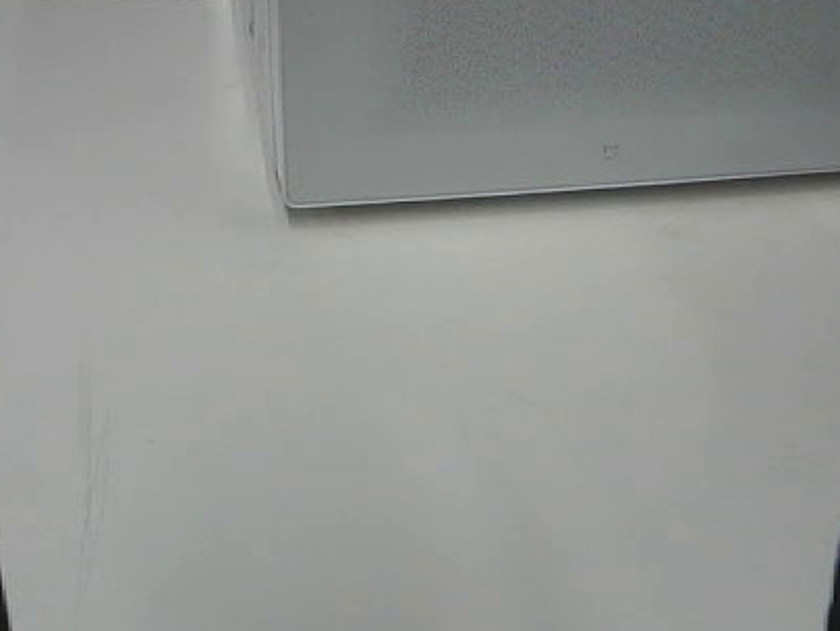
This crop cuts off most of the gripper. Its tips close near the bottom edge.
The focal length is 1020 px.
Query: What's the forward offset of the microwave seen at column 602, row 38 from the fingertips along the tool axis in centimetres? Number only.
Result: 40.9
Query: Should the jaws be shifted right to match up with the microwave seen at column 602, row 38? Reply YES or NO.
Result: YES
